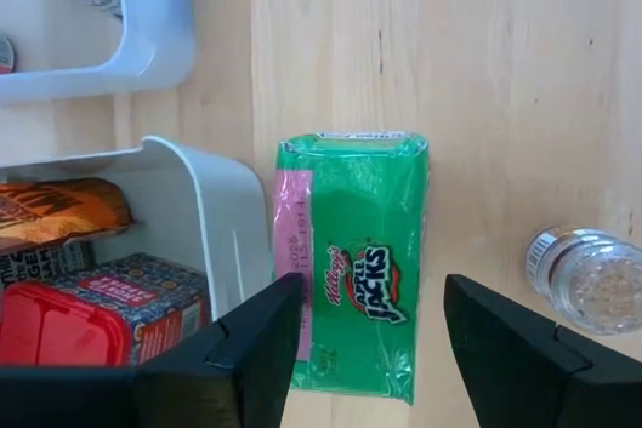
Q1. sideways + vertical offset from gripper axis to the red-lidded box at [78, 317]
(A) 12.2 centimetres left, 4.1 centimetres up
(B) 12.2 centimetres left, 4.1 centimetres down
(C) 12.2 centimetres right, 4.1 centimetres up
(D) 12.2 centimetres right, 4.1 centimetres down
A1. B

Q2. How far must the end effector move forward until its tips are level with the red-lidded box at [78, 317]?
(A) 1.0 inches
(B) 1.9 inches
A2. B

